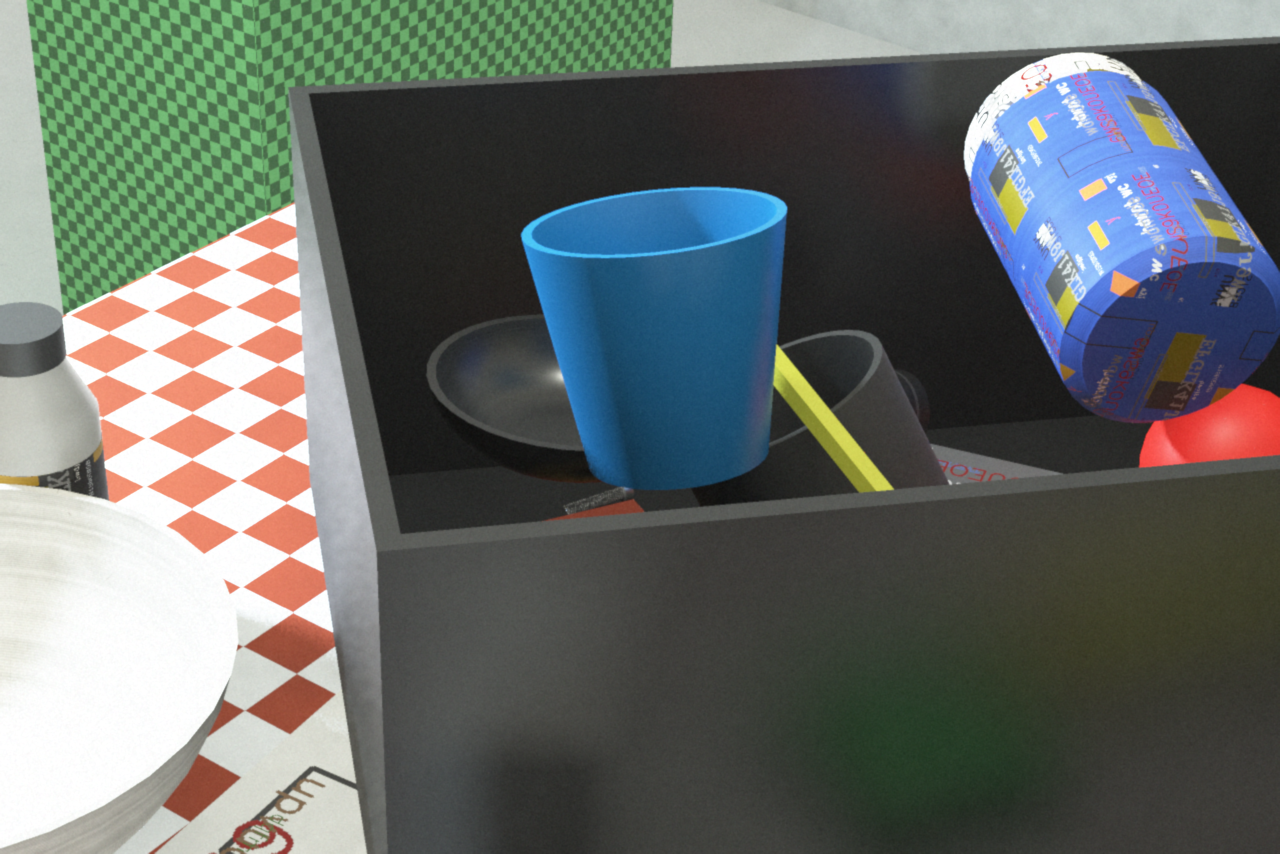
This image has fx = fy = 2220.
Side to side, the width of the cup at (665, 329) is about 0.066 meters.
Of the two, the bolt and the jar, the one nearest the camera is the jar.
